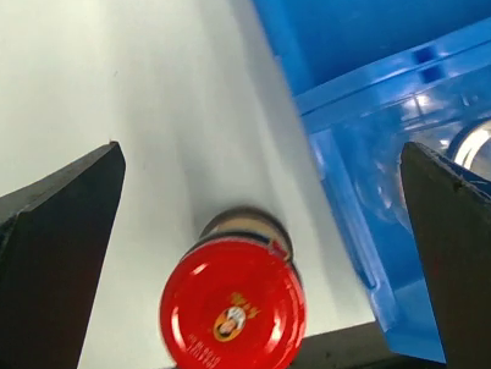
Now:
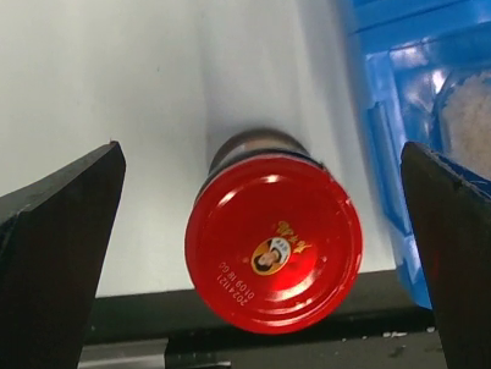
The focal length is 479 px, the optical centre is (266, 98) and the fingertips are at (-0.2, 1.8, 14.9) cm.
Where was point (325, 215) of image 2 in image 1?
[270, 284]
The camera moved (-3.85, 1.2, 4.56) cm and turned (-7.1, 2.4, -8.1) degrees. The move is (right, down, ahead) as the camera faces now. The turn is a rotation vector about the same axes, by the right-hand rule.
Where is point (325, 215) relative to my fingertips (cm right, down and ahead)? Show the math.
In image 1: (270, 284)
Lens distortion: small
With the camera's turn undone = (270, 284) rotated by (7.1, -2.4, 8.1) degrees = (229, 216)
Parallax in x = 229 - 325 = -96 px
Pixels from centre = 229 - 266 = -37 px
Depth = (focal length · move right - pixels from centre · move ahead) / parallax = (479 · (-3.85) - (-37) · 4.56) / (-96) = (-1844.15 - (-168.72)) / (-96) = -1675.43 / (-96) = 17.5 cm
Right of the camera = (x - centre x) · depth / focal length = (325 - 266) · 17.5 / 479 = 2.2 cm
Down from the camera = (y - centre y) · depth / focal length = (215 - 98) · 17.5 / 479 = 4.3 cm
From the fingertips = (right, down, depth) - fingertips = (2.2, 4.3, 17.5) - (-0.2, 1.8, 14.9) = (2.4, 2.5, 2.6) cm
If I closed now, would that point be between the fingertips? no
